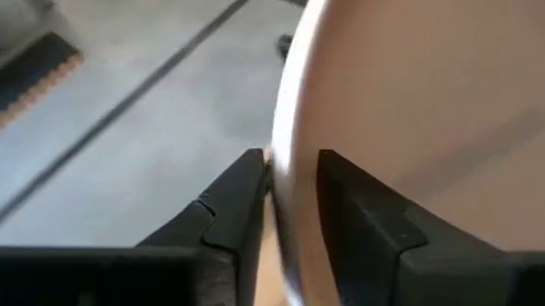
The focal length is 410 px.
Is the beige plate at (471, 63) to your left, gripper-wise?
no
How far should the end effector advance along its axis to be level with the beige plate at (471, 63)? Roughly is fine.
The beige plate at (471, 63) is 4 cm ahead.
